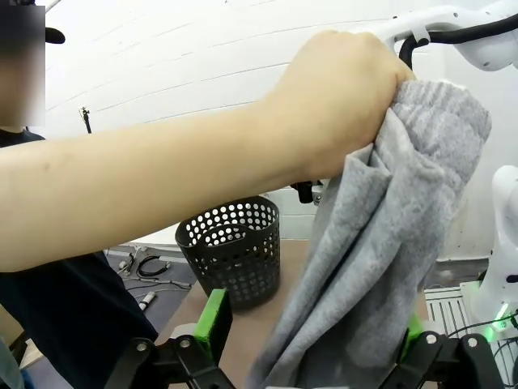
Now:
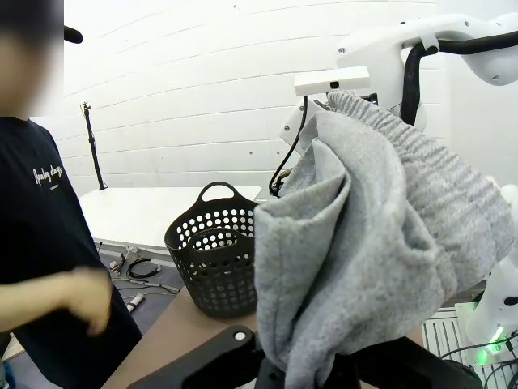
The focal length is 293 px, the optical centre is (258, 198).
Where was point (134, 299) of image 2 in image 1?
[146, 297]
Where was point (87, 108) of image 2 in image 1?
[86, 112]
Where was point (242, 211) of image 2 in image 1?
[248, 205]
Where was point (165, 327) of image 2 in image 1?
[181, 322]
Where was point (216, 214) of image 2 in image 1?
[223, 209]
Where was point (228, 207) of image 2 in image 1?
[234, 202]
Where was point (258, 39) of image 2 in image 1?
[251, 32]
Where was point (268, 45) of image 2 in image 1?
[261, 38]
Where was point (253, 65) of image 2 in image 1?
[248, 58]
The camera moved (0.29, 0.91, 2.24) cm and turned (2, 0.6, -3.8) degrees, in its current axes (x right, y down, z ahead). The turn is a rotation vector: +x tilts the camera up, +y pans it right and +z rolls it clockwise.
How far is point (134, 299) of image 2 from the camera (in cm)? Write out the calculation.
Match in image 1: (146, 297)
Lens distortion: too large to triangulate
Depth ≈ 194.8 cm
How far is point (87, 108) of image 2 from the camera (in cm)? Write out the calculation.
Match in image 1: (86, 112)
Lens distortion: too large to triangulate
Depth ≈ 158.6 cm
